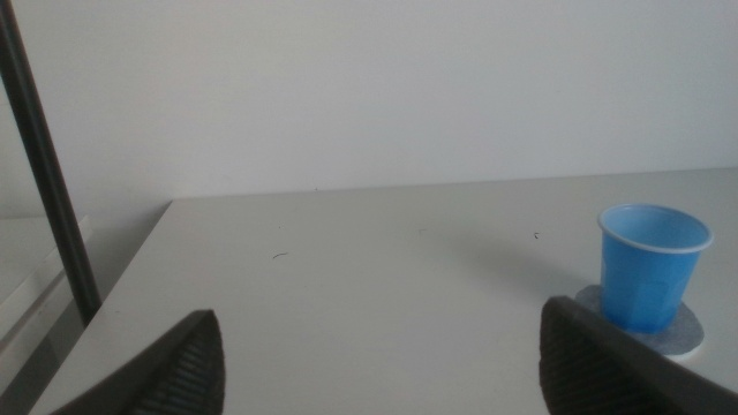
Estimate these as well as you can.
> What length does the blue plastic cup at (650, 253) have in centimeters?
9.1 cm
